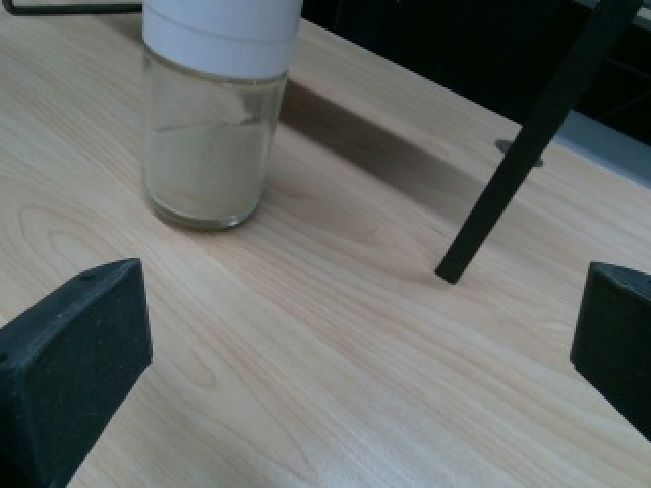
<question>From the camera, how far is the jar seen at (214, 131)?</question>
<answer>approximately 0.133 meters</answer>
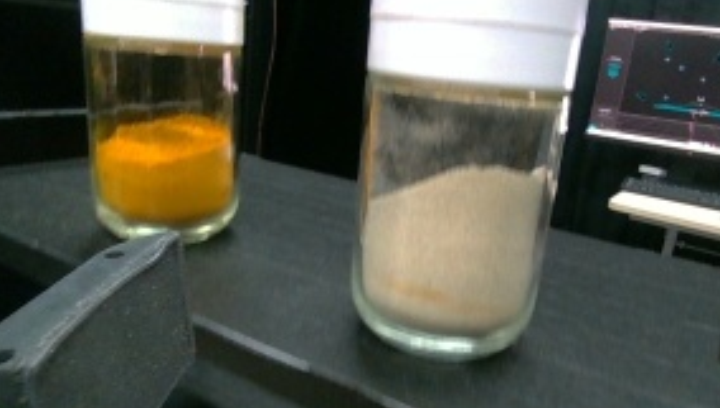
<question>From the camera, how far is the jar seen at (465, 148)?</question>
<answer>approximately 0.145 meters</answer>
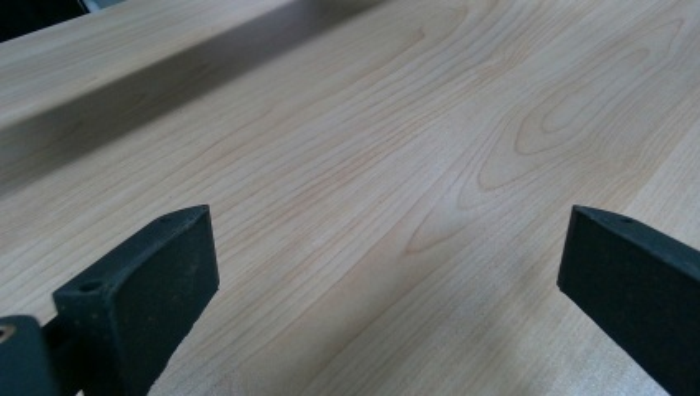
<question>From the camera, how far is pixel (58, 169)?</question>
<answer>approximately 0.209 meters</answer>
